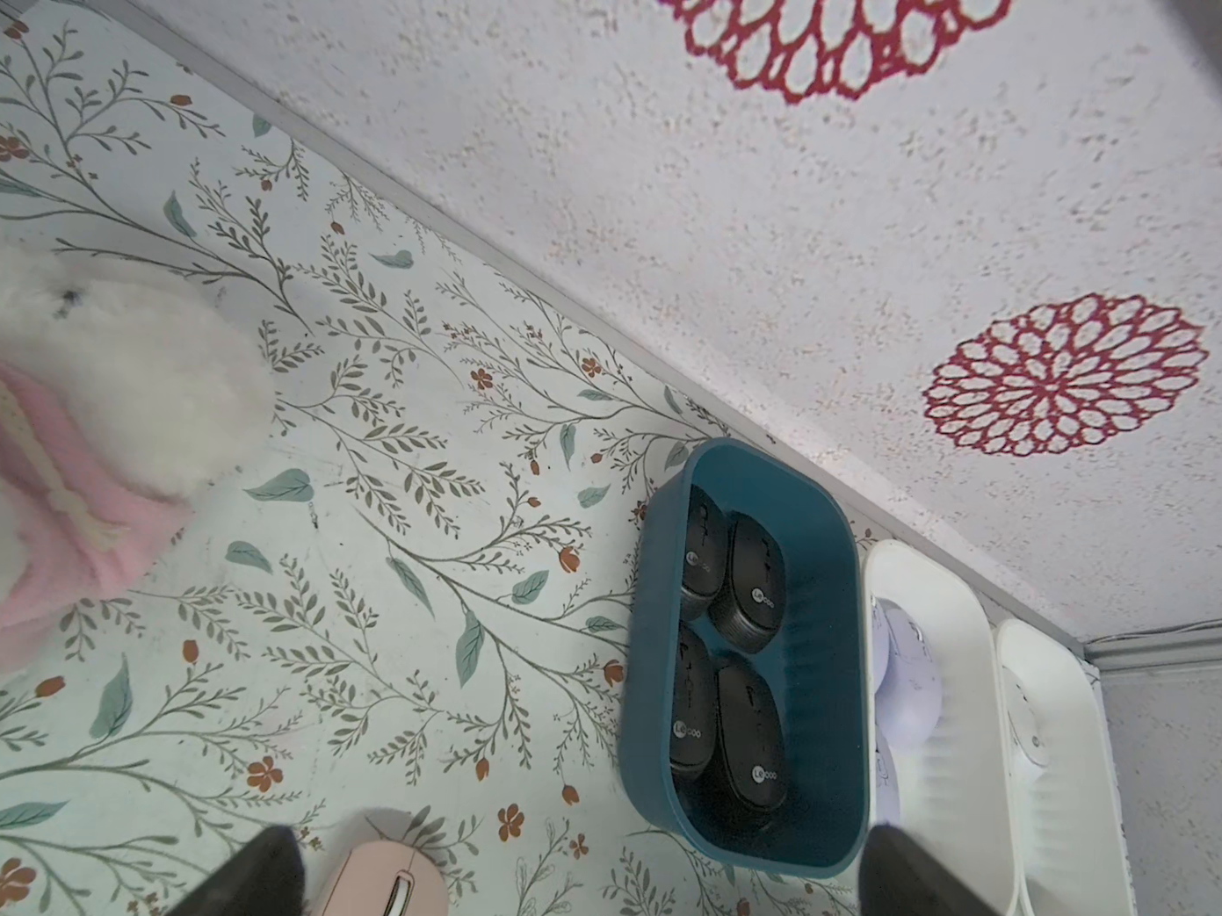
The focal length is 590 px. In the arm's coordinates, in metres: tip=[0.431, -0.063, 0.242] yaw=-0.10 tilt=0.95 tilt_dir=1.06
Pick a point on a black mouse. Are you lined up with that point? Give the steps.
Black mouse: pixel (749, 605)
Where the gripper would land if lowered straight down: (351, 795)
Error right in the picture ≈ 0.249 m
Error up in the picture ≈ 0.112 m
Picture right, in the arm's axes = (cos(yaw), sin(yaw)) = (cos(-0.10), sin(-0.10)) = (0.995, -0.100)
Picture up, in the arm's axes = (-sin(yaw), cos(yaw)) = (0.100, 0.995)
Move = error right × picture right + error up × picture up = 0.249 × (0.995, -0.100) + 0.112 × (0.100, 0.995) = (0.259, 0.087) m
Goal = tip + move = (0.431, -0.063) + (0.259, 0.087) = (0.690, 0.024) m
Distance to move = √(0.259² + 0.087²) = 0.273 m
Lined up (within 0.02 m)? 0.273 ≥ 0.02, so no
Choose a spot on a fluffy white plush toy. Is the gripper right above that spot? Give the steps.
Fluffy white plush toy: pixel (6, 441)
Where the gripper would land if lowered straight down: (351, 795)
Error right in the picture ≈ -0.131 m
Error up in the picture ≈ 0.100 m
Picture right, in the arm's axes = (cos(yaw), sin(yaw)) = (cos(-0.10), sin(-0.10)) = (0.995, -0.100)
Picture up, in the arm's axes = (-sin(yaw), cos(yaw)) = (0.100, 0.995)
Move = error right × picture right + error up × picture up = -0.131 × (0.995, -0.100) + 0.100 × (0.100, 0.995) = (-0.120, 0.113) m
Goal = tip + move = (0.431, -0.063) + (-0.120, 0.113) = (0.311, 0.050) m
Distance to move = √((-0.120)² + 0.113²) = 0.165 m
Lined up (within 0.02 m)? 0.165 ≥ 0.02, so no
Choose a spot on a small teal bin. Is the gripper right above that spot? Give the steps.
Small teal bin: pixel (808, 664)
Where the gripper would land if lowered straight down: (351, 795)
Error right in the picture ≈ 0.305 m
Error up in the picture ≈ 0.078 m
Picture right, in the arm's axes = (cos(yaw), sin(yaw)) = (cos(-0.10), sin(-0.10)) = (0.995, -0.100)
Picture up, in the arm's axes = (-sin(yaw), cos(yaw)) = (0.100, 0.995)
Move = error right × picture right + error up × picture up = 0.305 × (0.995, -0.100) + 0.078 × (0.100, 0.995) = (0.311, 0.047) m
Goal = tip + move = (0.431, -0.063) + (0.311, 0.047) = (0.742, -0.016) m
Distance to move = √(0.311² + 0.047²) = 0.315 m
Lined up (within 0.02 m)? 0.315 ≥ 0.02, so no
